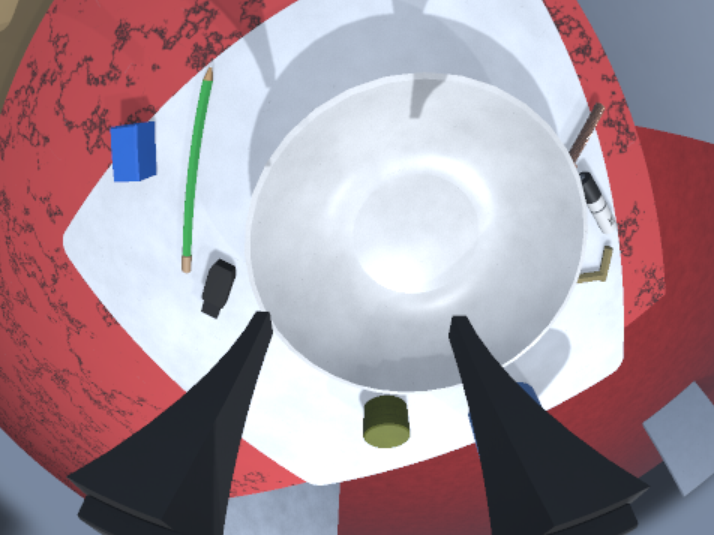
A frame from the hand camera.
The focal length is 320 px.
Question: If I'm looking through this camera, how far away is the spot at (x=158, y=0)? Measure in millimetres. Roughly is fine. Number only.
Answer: 127

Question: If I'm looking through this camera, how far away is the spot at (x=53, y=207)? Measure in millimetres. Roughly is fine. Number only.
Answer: 191

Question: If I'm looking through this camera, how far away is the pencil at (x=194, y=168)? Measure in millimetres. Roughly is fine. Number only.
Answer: 176

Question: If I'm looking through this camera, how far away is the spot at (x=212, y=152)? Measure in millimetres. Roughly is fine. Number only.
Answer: 177

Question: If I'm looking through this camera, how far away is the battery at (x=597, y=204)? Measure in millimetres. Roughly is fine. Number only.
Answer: 170

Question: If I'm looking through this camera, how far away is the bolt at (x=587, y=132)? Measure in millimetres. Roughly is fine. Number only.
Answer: 154

